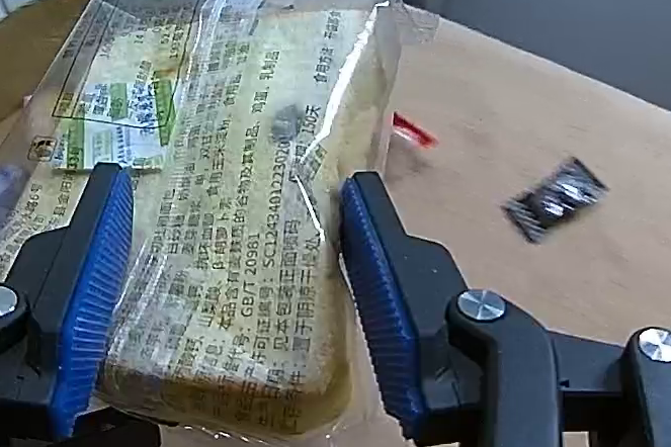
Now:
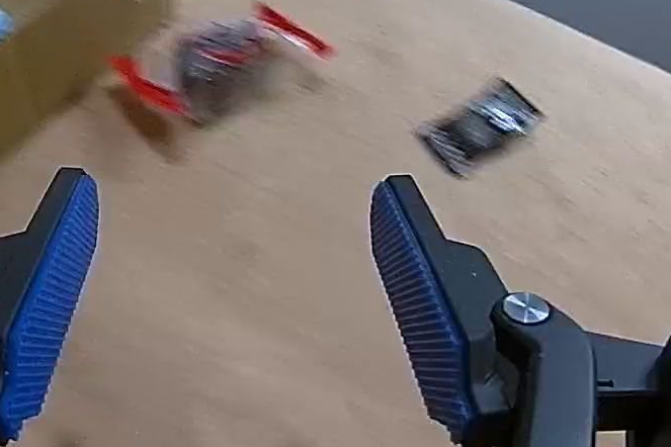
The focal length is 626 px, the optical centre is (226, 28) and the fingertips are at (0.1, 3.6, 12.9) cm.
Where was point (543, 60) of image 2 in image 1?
[609, 132]
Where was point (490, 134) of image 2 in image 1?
[561, 205]
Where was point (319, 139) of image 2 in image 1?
[419, 213]
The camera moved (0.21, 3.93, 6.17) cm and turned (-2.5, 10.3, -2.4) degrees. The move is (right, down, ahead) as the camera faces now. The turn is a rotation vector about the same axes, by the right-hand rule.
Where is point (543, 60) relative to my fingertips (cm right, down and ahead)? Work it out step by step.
Same point in image 1: (609, 132)
Lens distortion: too large to triangulate
Depth by eye: about 28.9 cm
Right of the camera: about 16.1 cm
Down from the camera: about 1.6 cm
From the fingertips = (right, down, depth) - fingertips = (16.1, 1.6, 28.9) - (0.1, 3.6, 12.9) = (16.0, -2.0, 16.0) cm
Is that point where the fingertips would close? no
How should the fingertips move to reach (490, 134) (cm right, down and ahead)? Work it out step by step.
Same point in image 1: (561, 205)
Lens distortion: too large to triangulate
Depth by eye: about 24.9 cm
Right of the camera: about 11.3 cm
Down from the camera: about 4.5 cm
From the fingertips = (right, down, depth) - fingertips = (11.3, 4.5, 24.9) - (0.1, 3.6, 12.9) = (11.2, 0.9, 12.0) cm
Is that point where the fingertips would close? no
